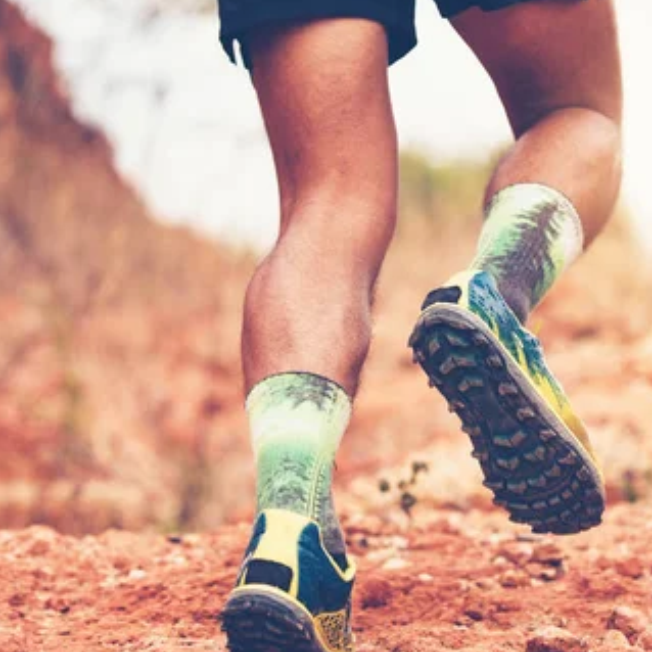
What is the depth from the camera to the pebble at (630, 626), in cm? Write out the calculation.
Opposite edges: (611, 609), (644, 631)
True span across the view ≈ 5.9 cm
Apparent span = √((644 − 611)² + (631 − 609)²) = 40 px
Focal length ≈ 1070 px
Depth = focal length × true span ÷ apparent span = 1070 × 5.9 ÷ 40 = 157.8 cm
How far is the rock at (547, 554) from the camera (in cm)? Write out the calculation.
Opposite edges: (532, 551), (565, 557)
True span across the view ≈ 6.5 cm
Apparent span = √((565 − 532)² + (557 − 551)²) = 34 px
Depth = focal length × true span ÷ apparent span = 1070 × 6.5 ÷ 34 = 204.6 cm
